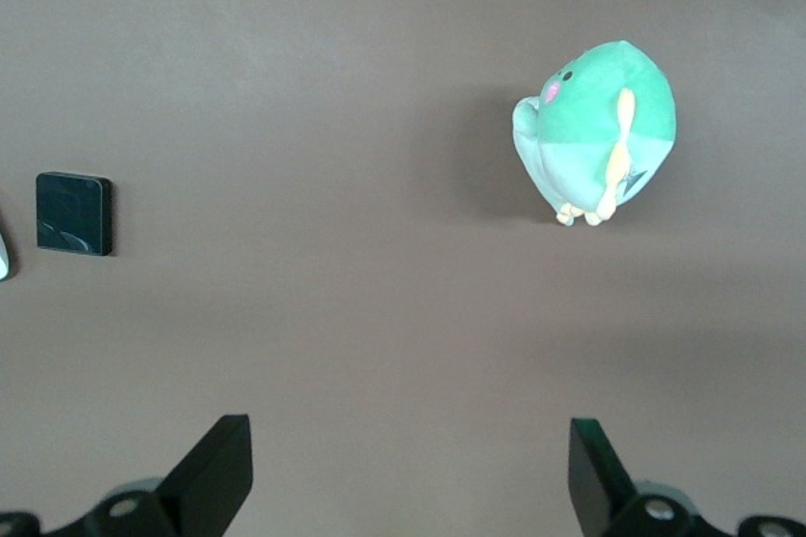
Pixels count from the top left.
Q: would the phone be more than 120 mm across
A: no
